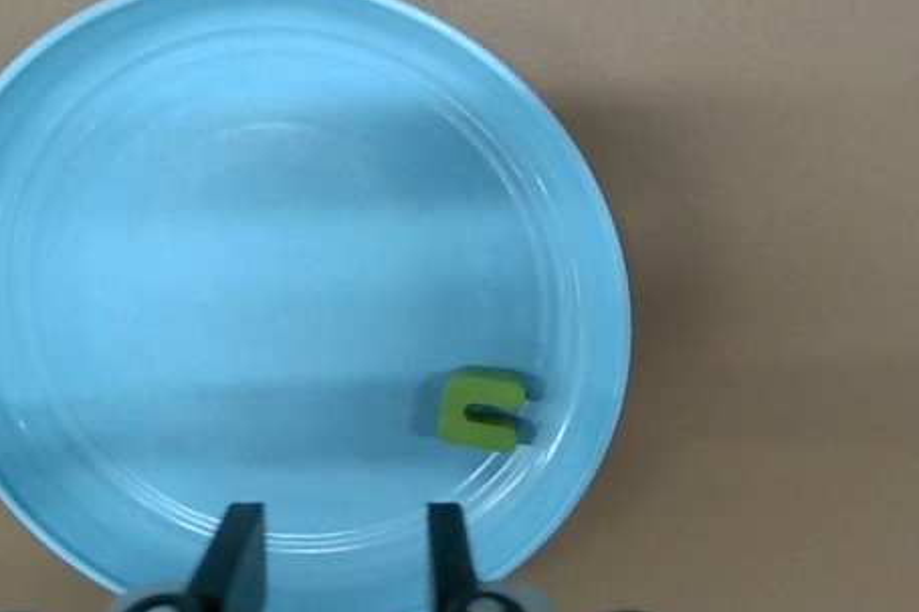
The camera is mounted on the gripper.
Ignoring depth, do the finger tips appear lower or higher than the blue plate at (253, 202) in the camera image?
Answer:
The finger tips are lower in the camera image.
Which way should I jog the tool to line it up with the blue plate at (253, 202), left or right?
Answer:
Left, as far as I can tell.
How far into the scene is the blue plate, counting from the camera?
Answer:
Looks like 22.7 cm.
